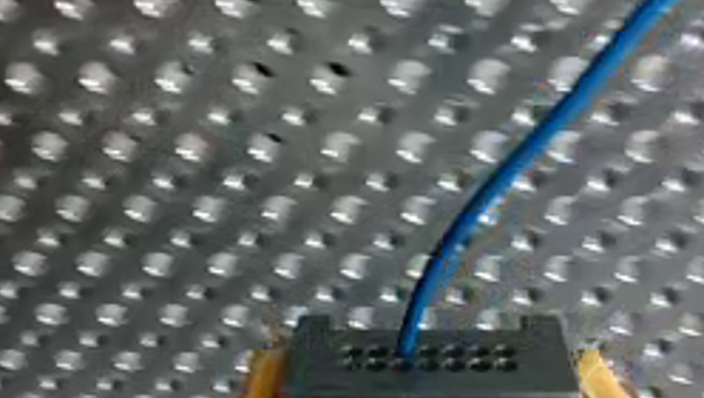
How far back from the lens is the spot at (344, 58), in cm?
Looks like 22.0 cm.
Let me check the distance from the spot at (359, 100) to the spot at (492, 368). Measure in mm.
approx 120 mm
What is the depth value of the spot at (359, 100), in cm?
It's roughly 22.6 cm from the lens.
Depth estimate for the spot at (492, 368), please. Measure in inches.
Somewhere near 4.6 in.
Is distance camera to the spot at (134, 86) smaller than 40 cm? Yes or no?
Yes.
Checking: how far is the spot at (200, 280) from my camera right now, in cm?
I'd say 26.6 cm.
